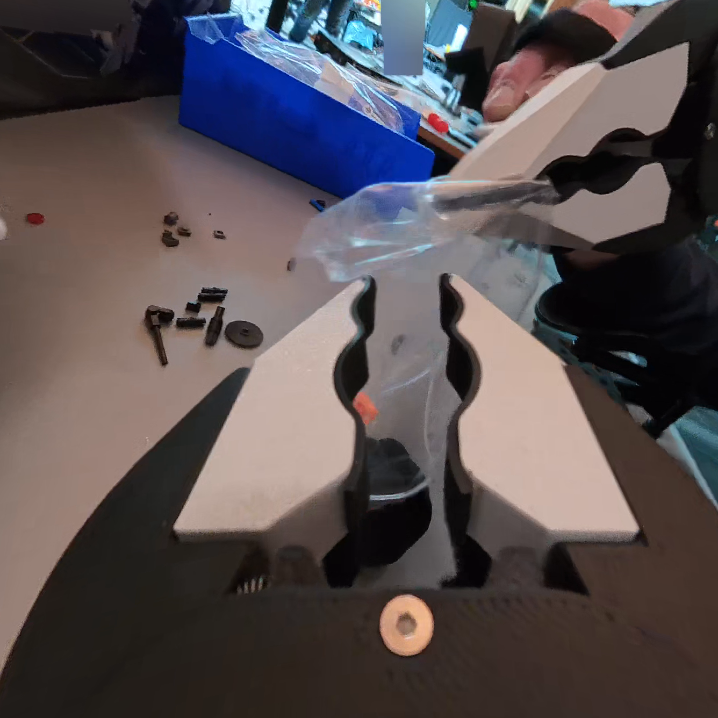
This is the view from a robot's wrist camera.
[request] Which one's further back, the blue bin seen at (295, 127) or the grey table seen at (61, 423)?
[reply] Between the grey table seen at (61, 423) and the blue bin seen at (295, 127), the one that lies farther from the camera is the blue bin.
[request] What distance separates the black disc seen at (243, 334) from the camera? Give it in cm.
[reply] The estimated depth of the black disc seen at (243, 334) from the camera is 29.2 cm.
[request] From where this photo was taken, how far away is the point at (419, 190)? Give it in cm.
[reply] Relative to the camera, the point at (419, 190) sits at a depth of 12.1 cm.
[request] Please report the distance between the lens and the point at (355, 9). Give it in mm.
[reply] Looking through the camera, the point at (355, 9) is about 4472 mm away.
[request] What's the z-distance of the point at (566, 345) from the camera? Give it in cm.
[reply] Along the camera's viewing axis, the point at (566, 345) is 45.1 cm out.
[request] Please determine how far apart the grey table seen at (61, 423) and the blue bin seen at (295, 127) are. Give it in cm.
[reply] The distance of the grey table seen at (61, 423) from the blue bin seen at (295, 127) is about 38.9 cm.
